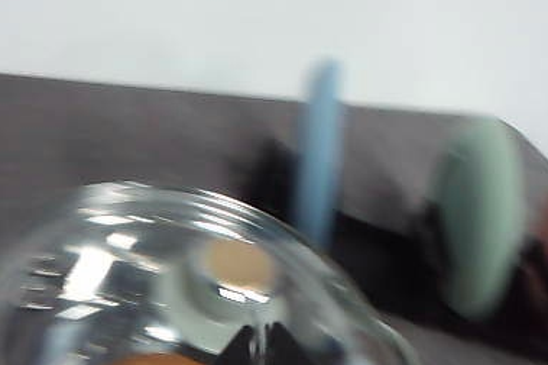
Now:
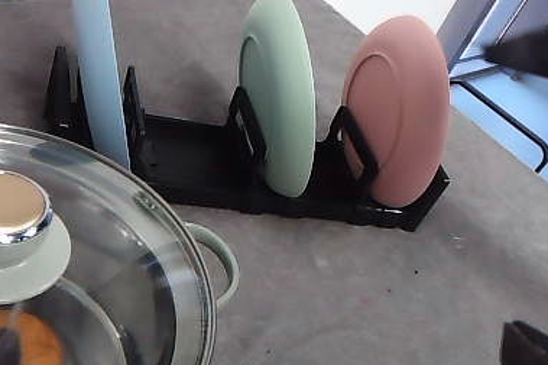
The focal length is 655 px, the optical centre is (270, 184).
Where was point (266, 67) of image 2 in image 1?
[464, 186]
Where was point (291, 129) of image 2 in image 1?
[483, 253]
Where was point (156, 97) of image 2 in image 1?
[344, 197]
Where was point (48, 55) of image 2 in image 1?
[257, 145]
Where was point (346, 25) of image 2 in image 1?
[543, 161]
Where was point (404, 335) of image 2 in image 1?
out of view
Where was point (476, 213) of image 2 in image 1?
out of view
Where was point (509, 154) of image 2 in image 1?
out of view
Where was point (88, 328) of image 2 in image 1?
out of view
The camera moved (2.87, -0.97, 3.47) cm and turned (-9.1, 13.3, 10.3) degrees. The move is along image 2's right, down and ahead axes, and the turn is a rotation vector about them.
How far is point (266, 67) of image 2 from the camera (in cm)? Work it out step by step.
In image 1: (464, 186)
Lens distortion: small
Without the rotation = (464, 186) rotated by (9.1, -13.3, -10.3) degrees = (297, 63)
Shift in x = 297 - 266 = 31 px
Pixels from centre = 297 - 270 = 27 px
Depth = (focal length × move right - pixels from centre × move ahead) / shift = (655 × 2.87 - 27 × 3.47) / 31 = (1879.85 - 93.69) / 31 = 1786.16 / 31 = 57.6 cm
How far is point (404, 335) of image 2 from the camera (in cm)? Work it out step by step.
In image 1: out of view, so can't triangulate
Depth ≈ 61.1 cm
